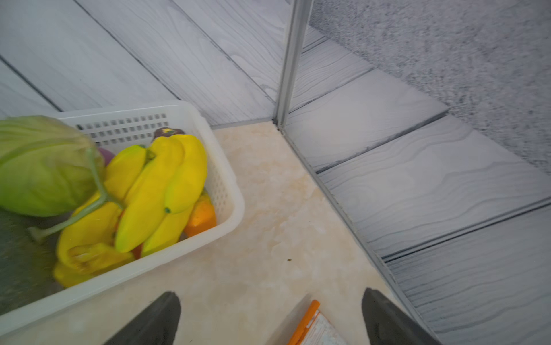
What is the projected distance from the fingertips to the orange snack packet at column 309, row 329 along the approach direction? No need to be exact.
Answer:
That'd be 78 millimeters.
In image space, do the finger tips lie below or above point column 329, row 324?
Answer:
The finger tips appear above point column 329, row 324 in the camera image.
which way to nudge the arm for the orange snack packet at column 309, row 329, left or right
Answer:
I'd say right.
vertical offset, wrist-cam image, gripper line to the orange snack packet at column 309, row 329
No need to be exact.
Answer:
Should be 173 millimeters down.
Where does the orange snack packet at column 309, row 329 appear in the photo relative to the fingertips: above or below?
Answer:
In the photo, the orange snack packet at column 309, row 329 is below the fingertips.
